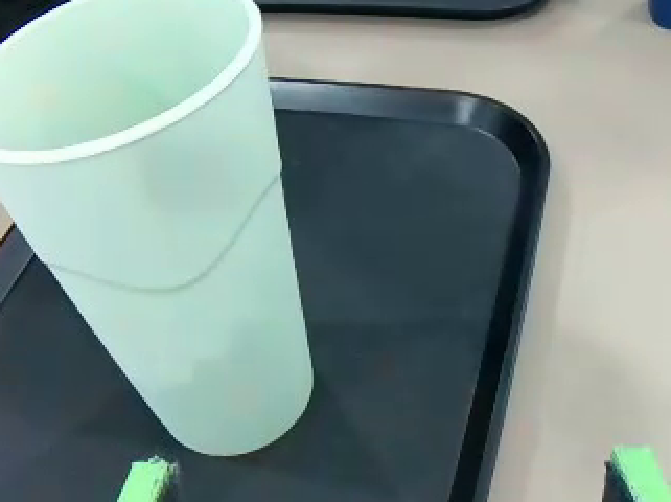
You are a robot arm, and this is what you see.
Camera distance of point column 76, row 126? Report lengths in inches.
about 9.0 in
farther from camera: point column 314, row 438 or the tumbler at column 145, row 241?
point column 314, row 438
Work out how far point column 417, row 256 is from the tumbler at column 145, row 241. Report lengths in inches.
about 7.1 in
